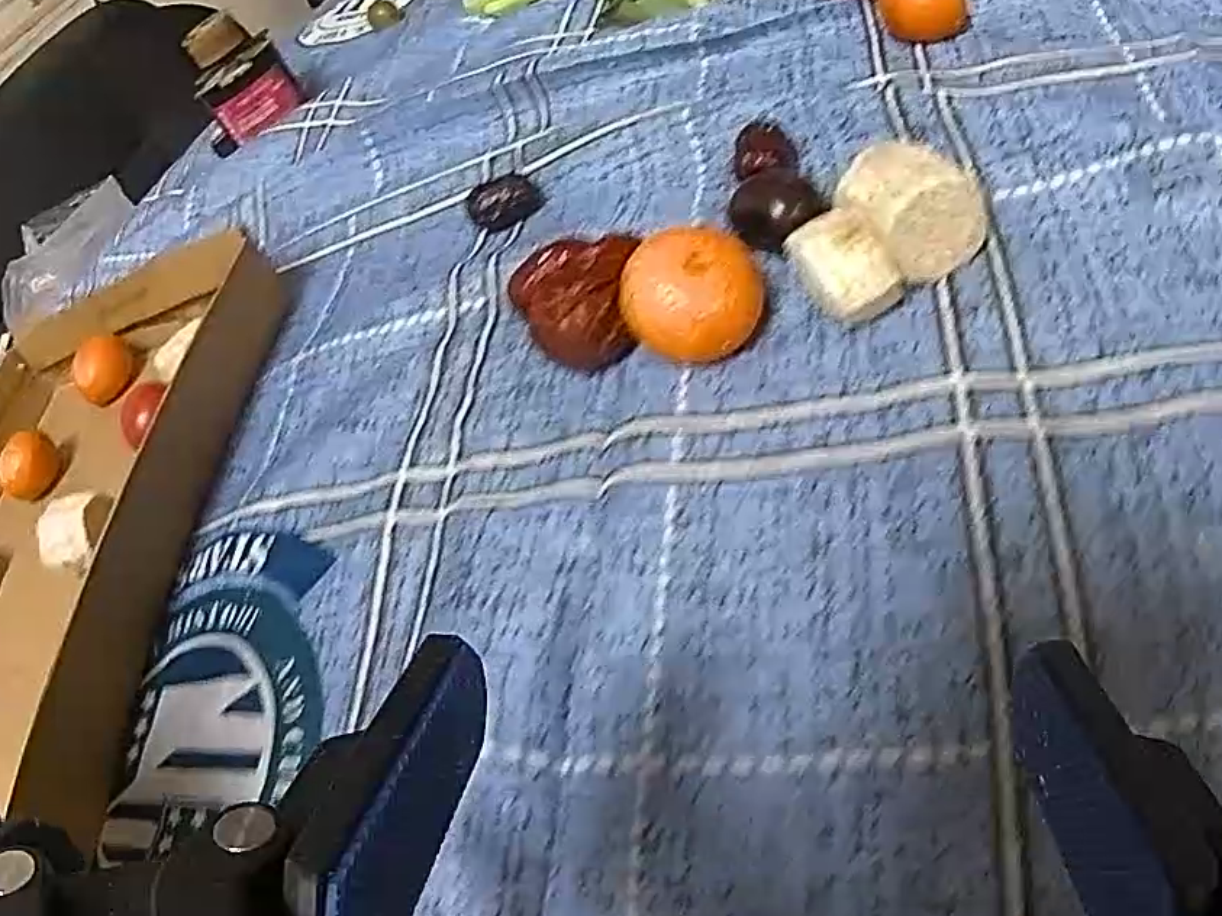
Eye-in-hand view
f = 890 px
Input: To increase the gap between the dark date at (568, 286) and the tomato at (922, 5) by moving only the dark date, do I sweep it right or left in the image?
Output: left
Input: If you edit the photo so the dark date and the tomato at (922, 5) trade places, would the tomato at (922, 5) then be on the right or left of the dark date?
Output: left
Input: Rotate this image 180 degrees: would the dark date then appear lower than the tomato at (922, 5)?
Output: no
